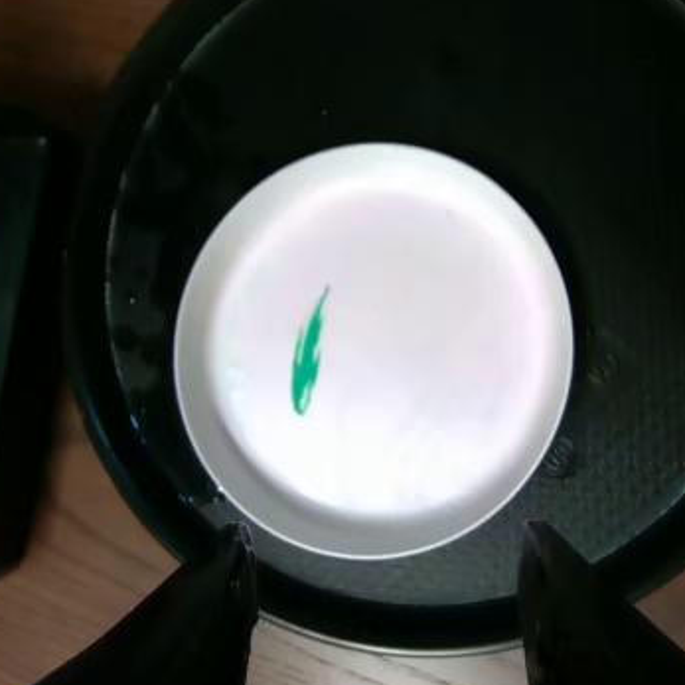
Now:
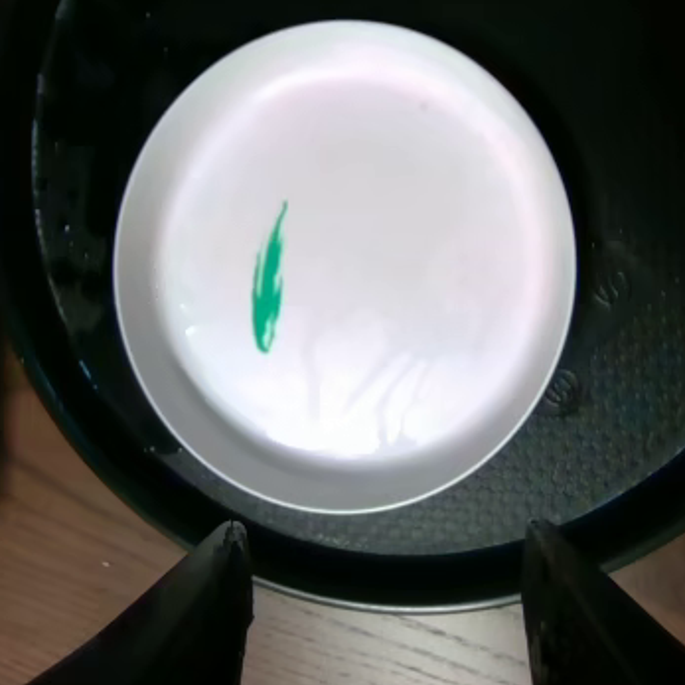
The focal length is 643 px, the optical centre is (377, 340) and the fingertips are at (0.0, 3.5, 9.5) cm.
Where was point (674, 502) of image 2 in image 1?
[659, 556]
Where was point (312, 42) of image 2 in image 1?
[357, 159]
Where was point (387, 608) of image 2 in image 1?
[395, 652]
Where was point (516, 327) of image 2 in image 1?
[521, 400]
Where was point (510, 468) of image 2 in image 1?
[514, 526]
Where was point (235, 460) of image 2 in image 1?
[268, 509]
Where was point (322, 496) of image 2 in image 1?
[343, 543]
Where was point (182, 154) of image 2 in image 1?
[241, 245]
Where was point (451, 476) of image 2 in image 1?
[460, 528]
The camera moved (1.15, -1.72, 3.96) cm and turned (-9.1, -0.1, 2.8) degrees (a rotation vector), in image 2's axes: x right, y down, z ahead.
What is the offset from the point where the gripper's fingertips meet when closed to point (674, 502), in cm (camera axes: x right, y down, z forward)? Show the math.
In image 1: (659, 556)
Lens distortion: small
With the camera's turn undone = (659, 556) rotated by (9.1, 0.1, -2.8) degrees = (657, 434)
Parallax in y = 434 − 502 = -68 px
Pixels from centre = 434 − 340 = 94 px
Depth = (focal length × move down − pixels from centre × move ahead) ÷ parallax = (643 × (-1.72) − 94 × 3.96) ÷ (-68) = (-1105.96 − 372.24) ÷ (-68) = -1478.2 ÷ (-68) = 21.7 cm
Right of the camera = (x − centre x) × depth ÷ focal length = (674 − 377) × 21.7 ÷ 643 = 10.0 cm
Down from the camera = (y − centre y) × depth ÷ focal length = (502 − 340) × 21.7 ÷ 643 = 5.5 cm
From the fingertips = (right, down, depth) − fingertips = (10.0, 5.5, 21.7) − (0.0, 3.5, 9.5) = (10.0, 2.0, 12.2) cm
Would the fingertips close on that exact spot? no
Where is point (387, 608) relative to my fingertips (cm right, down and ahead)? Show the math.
In image 1: (395, 652)
Lens distortion: small
With the camera's turn undone = (395, 652) rotated by (9.1, 0.1, -2.8) degrees = (407, 533)
Parallax in y = 533 − 608 = -75 px
Pixels from centre = 533 − 340 = 193 px
Depth = (focal length × move down − pixels from centre × move ahead) ÷ parallax = (643 × (-1.72) − 193 × 3.96) ÷ (-75) = (-1105.96 − 764.28) ÷ (-75) = -1870.24 ÷ (-75) = 24.9 cm
Right of the camera = (x − centre x) × depth ÷ focal length = (387 − 377) × 24.9 ÷ 643 = 0.4 cm
Down from the camera = (y − centre y) × depth ÷ focal length = (608 − 340) × 24.9 ÷ 643 = 10.4 cm
From the fingertips = (right, down, depth) − fingertips = (0.4, 10.4, 24.9) − (0.0, 3.5, 9.5) = (0.4, 6.9, 15.4) cm
Would the fingertips close on that exact spot? no
